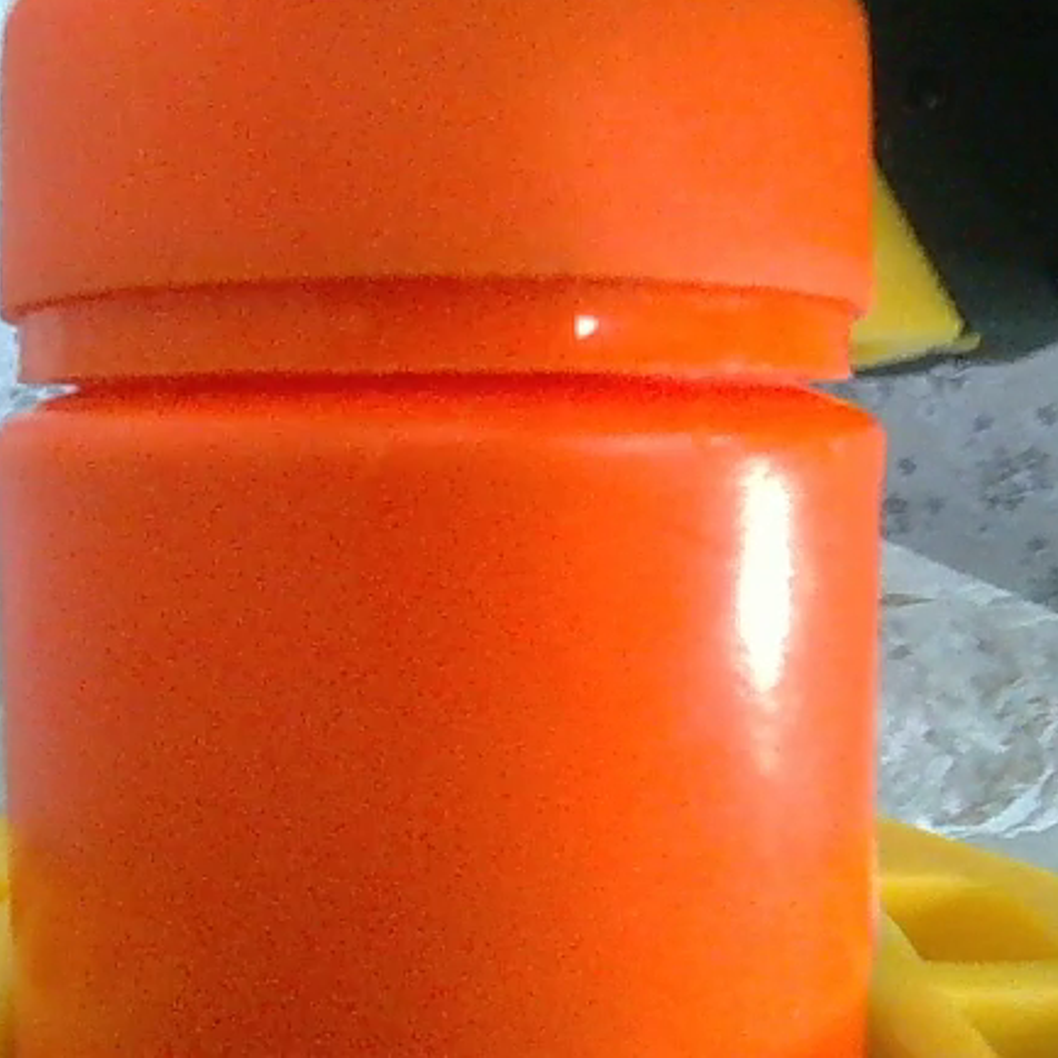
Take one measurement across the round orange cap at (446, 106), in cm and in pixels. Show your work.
True size ≈ 4.8 cm
Opposite edges: (4, 105), (869, 108)
Apparent size = √((869 - 4)² + (108 - 105)²) = 865 px
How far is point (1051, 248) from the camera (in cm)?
10.7
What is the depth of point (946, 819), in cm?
42.2
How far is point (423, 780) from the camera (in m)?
0.046
